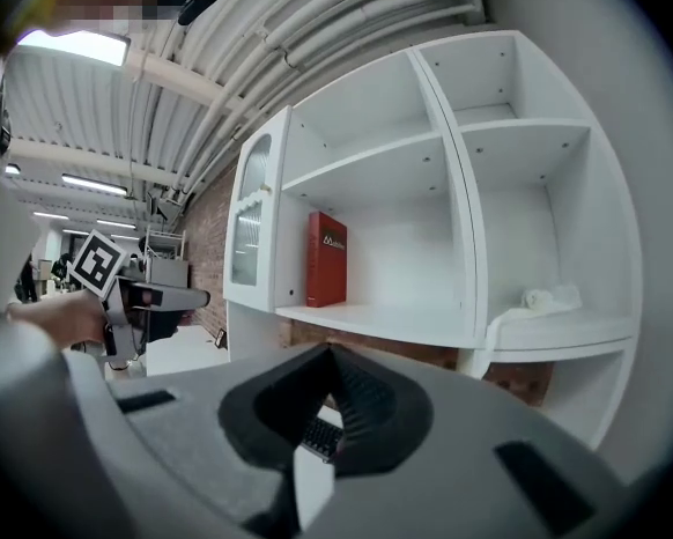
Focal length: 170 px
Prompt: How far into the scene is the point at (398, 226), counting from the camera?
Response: 48.9 cm.

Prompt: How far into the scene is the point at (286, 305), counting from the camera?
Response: 44.3 cm.

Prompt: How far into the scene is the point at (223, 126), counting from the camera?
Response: 101.0 cm.

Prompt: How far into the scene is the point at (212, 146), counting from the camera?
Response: 119.5 cm.

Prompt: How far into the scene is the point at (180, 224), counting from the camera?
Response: 304.7 cm.

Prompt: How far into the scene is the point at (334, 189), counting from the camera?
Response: 42.5 cm.

